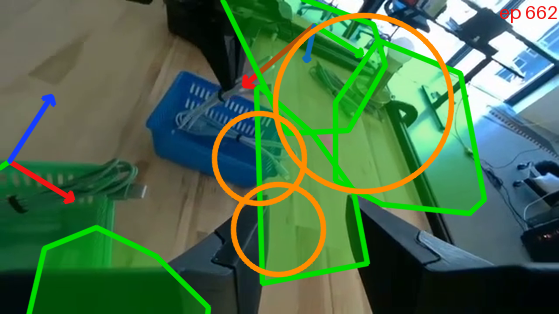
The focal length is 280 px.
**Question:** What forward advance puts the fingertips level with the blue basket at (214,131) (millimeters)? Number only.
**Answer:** 269

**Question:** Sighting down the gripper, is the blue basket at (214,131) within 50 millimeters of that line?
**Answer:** No.

